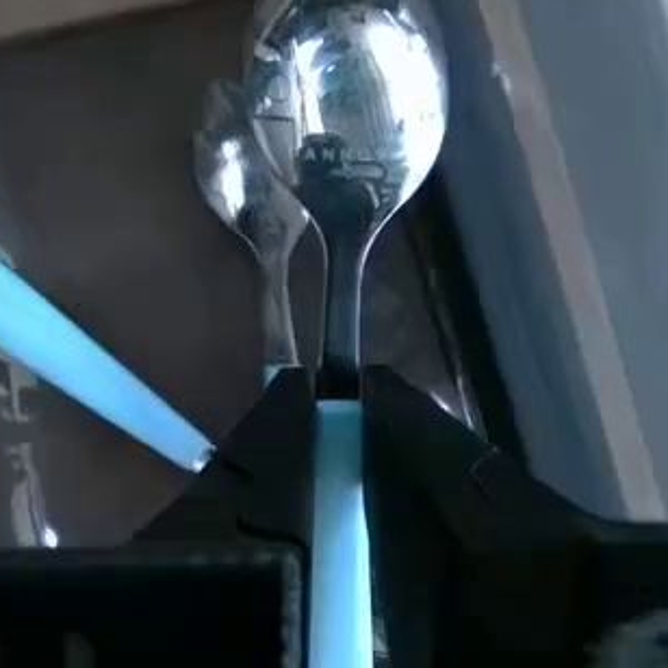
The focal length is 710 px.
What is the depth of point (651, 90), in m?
0.21
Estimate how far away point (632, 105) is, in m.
0.20
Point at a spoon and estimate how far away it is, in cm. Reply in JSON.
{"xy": [257, 204], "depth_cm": 15.5}
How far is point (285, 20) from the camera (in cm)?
11.2
